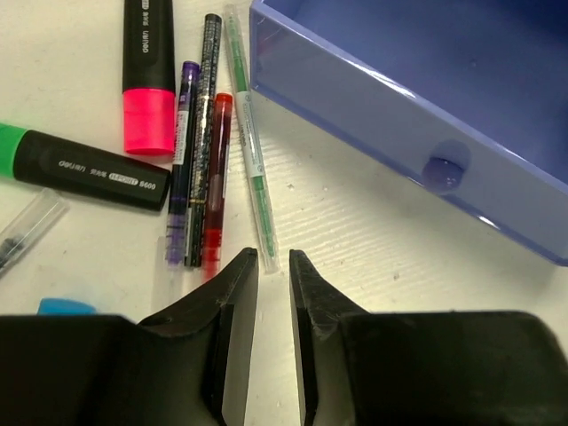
Depth-wise, point (168, 224) exceeds point (295, 60) by 4 cm.
Point (100, 152) is at a depth of 18 cm.
Along the camera's viewing axis, point (203, 177) is 19 cm out.
A string stretched from point (452, 264) to point (91, 215) would measure 21 cm.
The range from the camera to point (452, 264) is 21 cm.
The depth at point (67, 122) is 19 cm.
